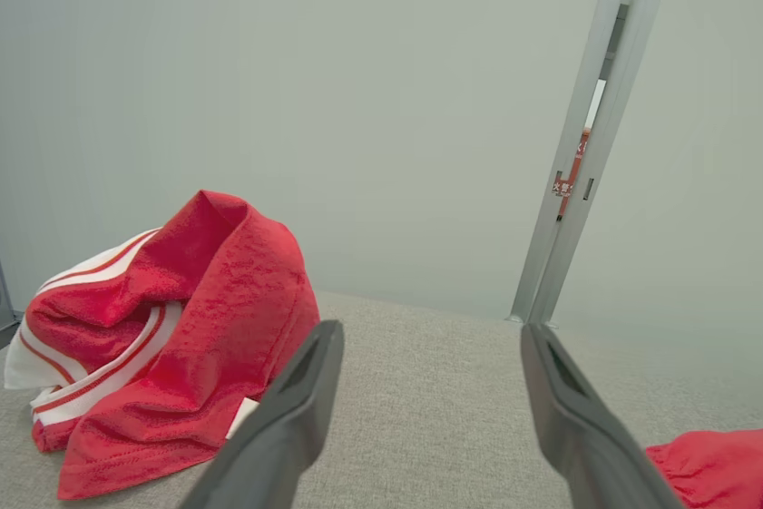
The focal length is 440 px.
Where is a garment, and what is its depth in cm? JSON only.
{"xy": [165, 329], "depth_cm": 26.5}
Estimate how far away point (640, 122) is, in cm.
65.9
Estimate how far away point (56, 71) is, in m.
0.654
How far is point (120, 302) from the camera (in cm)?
25.0
